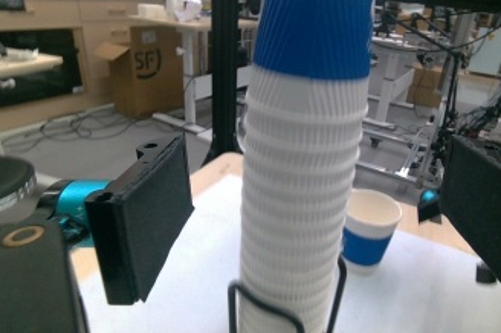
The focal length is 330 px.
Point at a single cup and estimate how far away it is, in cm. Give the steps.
Position in the image: (370, 226)
Edges: (355, 266), (379, 193)
Size in pixels = √((379 - 355)² + (266 - 193)²) = 77 px
Physical size ≈ 10.1 cm
Distance = focal length · physical size / size in pixels = 330 · 10.1 / 77 = 43.3 cm
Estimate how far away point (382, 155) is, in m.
2.32
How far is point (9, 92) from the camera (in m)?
2.08
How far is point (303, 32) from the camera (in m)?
0.17
